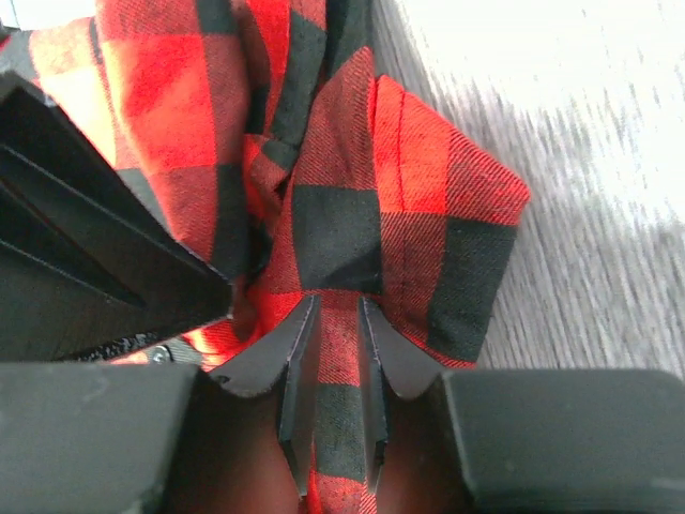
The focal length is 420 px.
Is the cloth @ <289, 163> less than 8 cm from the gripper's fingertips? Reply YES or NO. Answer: YES
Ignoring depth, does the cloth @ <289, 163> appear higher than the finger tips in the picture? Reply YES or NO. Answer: YES
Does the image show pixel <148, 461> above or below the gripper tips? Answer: below
